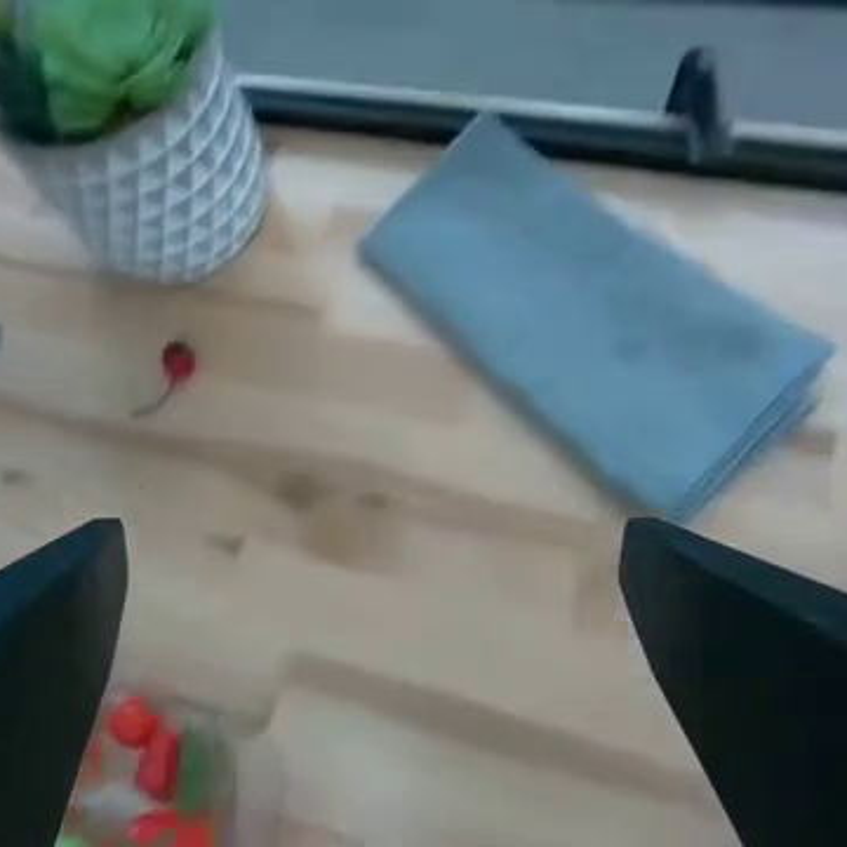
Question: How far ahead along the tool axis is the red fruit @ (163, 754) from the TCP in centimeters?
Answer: 18.4

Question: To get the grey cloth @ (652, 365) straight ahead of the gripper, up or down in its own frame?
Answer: down

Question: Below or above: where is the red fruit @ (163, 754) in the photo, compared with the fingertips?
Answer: Below

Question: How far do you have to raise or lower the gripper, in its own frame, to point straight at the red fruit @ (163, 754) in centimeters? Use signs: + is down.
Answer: 21.5

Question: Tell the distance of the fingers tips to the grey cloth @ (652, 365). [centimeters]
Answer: 33.6

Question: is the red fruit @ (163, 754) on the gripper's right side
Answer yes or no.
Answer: No

